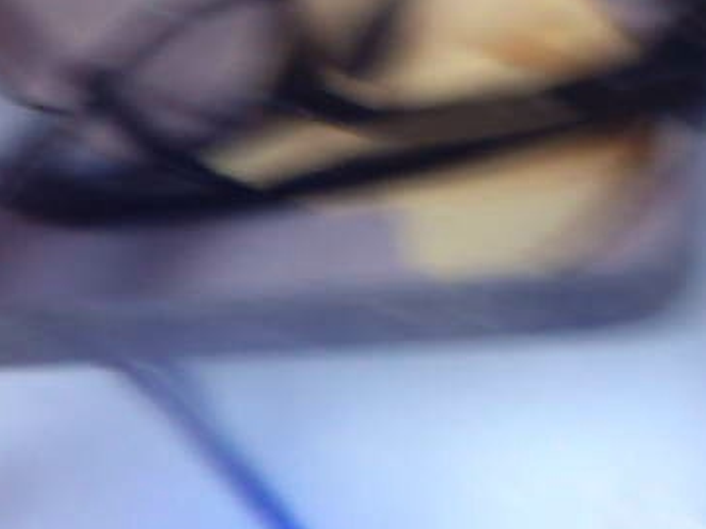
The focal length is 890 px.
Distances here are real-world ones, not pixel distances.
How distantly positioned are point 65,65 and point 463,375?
0.123m

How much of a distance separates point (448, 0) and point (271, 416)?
0.101 m

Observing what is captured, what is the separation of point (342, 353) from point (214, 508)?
2.21 inches

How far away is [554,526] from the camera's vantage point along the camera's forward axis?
17.6 cm

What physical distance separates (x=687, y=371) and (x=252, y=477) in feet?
0.346

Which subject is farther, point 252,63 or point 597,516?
point 252,63

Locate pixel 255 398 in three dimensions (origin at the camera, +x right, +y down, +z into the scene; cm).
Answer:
(-2.2, 3.1, 21.0)

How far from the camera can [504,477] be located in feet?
0.591

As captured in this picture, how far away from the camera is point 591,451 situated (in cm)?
17.0

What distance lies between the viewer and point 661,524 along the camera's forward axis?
16.5 centimetres

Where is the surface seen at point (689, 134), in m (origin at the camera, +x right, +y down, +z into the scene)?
(0.058, -0.022, 0.148)

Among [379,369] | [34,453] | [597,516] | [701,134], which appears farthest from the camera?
[34,453]

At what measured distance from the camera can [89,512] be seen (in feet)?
0.802

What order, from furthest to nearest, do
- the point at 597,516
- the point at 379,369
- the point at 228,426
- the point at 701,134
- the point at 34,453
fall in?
the point at 34,453, the point at 228,426, the point at 379,369, the point at 597,516, the point at 701,134

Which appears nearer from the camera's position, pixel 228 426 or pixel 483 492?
pixel 483 492

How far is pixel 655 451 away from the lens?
0.163 m

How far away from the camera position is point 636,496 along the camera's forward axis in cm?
16.6

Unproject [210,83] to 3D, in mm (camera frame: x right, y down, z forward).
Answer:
(-31, -40, 200)

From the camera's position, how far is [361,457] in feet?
0.648

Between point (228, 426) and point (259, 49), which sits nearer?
point (259, 49)

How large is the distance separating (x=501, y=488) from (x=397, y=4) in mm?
99

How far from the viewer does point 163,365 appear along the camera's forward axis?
0.223m

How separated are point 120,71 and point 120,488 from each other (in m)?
0.104
